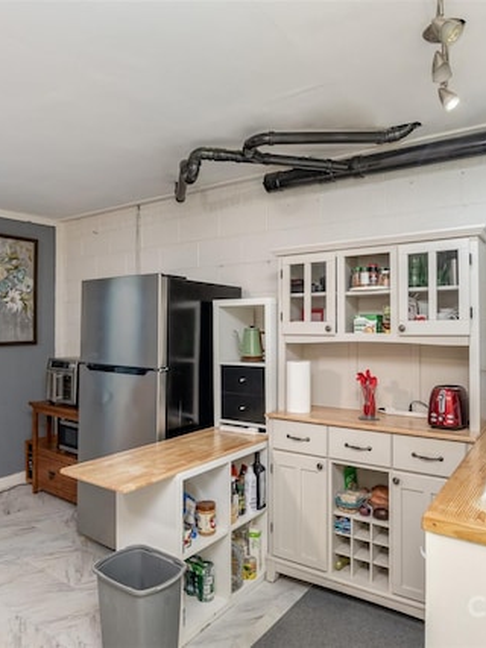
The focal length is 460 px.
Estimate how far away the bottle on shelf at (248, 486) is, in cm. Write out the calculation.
Endpoints: (248, 465), (250, 512)
Actual span ≈ 25.7 cm
Span in pixels = √((250 - 248)² + (512 - 465)²) = 47 px
Distance = focal length · actual span / span in pixels = 460 · 25.7 / 47 = 251.5 cm
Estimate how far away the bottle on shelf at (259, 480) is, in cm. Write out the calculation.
Endpoints: (257, 451), (262, 509)
Actual span ≈ 32.5 cm
Span in pixels = √((262 - 257)² + (509 - 451)²) = 58 px
Distance = focal length · actual span / span in pixels = 460 · 32.5 / 58 = 257.8 cm
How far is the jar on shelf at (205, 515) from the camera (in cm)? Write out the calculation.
Endpoints: (205, 500), (205, 536)
Actual span ≈ 17.7 cm
Span in pixels = 536 - 500 = 36 px
Distance = focal length · actual span / span in pixels = 460 · 17.7 / 36 = 226.2 cm
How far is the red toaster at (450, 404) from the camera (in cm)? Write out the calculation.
Endpoints: (448, 384), (448, 429)
Actual span ≈ 21.5 cm
Span in pixels = 429 - 384 = 45 px
Distance = focal length · actual span / span in pixels = 460 · 21.5 / 45 = 219.8 cm
